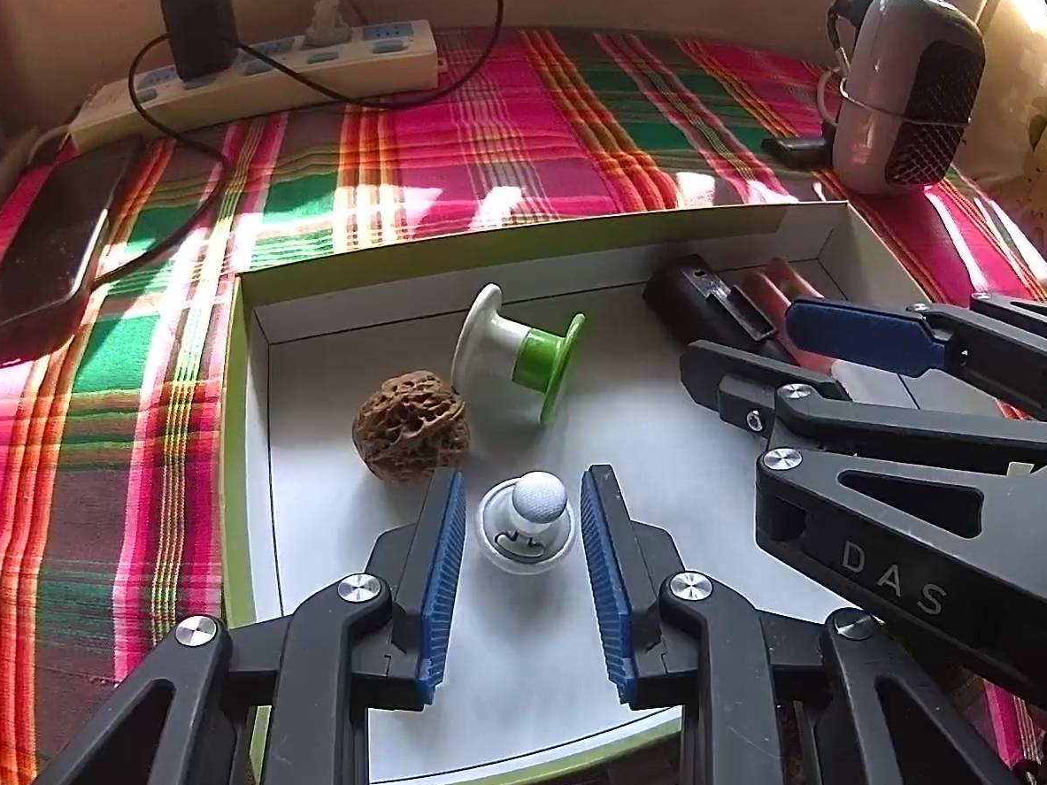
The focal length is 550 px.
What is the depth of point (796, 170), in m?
0.29
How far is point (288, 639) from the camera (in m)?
0.06
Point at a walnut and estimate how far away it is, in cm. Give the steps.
Pixel: (410, 431)
Endpoints: (359, 453), (462, 401)
Span in pixels = √((462 − 359)² + (453 − 401)²) = 115 px
Physical span ≈ 3.0 cm
Depth = focal length × physical span / span in pixels = 550 × 3.0 / 115 = 14.3 cm
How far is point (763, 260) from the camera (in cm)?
21.5
